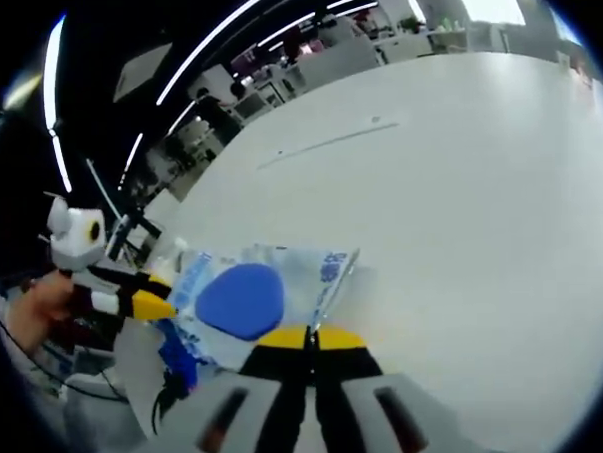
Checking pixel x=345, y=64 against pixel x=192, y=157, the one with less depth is pixel x=345, y=64.
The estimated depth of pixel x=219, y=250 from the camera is thirty centimetres.
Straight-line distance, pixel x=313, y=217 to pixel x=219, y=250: sixteen centimetres.
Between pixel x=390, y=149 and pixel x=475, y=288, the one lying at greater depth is pixel x=390, y=149.
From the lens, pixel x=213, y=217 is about forty centimetres away.
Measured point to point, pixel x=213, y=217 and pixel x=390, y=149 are thirty-four centimetres apart.
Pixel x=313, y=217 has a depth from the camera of twenty-three centimetres.
